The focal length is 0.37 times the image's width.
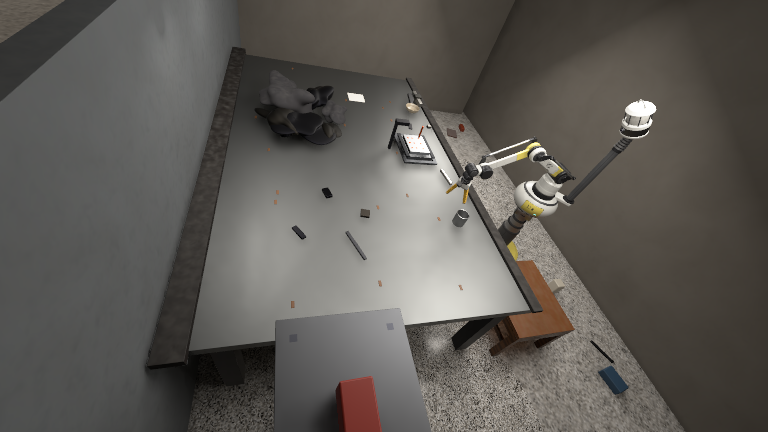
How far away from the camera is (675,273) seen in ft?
7.988

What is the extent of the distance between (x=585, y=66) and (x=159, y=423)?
171.56 inches

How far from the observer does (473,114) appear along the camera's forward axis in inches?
197.70

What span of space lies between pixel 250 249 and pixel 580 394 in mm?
2667

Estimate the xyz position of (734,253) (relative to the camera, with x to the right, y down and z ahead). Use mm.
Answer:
(2463, 264, 2118)

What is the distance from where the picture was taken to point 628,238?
108.91 inches

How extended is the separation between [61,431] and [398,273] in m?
1.332

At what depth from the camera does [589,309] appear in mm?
2968

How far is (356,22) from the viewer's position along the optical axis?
3.829 meters

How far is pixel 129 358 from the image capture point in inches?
40.18

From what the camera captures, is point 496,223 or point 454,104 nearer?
point 496,223

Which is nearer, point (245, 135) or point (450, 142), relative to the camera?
point (245, 135)

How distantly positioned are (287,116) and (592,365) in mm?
3223

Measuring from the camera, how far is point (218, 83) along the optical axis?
2.411 m

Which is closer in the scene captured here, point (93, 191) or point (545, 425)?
point (93, 191)

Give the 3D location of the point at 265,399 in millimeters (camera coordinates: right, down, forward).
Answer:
(-724, 1121, 1841)

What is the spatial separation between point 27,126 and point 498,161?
202.4 cm

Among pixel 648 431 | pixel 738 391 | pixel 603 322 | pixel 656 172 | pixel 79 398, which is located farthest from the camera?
pixel 603 322

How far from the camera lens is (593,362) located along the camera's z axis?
8.465 ft

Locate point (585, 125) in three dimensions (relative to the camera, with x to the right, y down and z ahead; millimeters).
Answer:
(2115, -950, 3164)

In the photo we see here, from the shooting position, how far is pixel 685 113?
7.806 feet

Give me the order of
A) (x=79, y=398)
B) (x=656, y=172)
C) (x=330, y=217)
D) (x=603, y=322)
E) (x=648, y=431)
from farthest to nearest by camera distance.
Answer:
(x=603, y=322), (x=656, y=172), (x=648, y=431), (x=330, y=217), (x=79, y=398)

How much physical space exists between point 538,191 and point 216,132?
237.5 centimetres
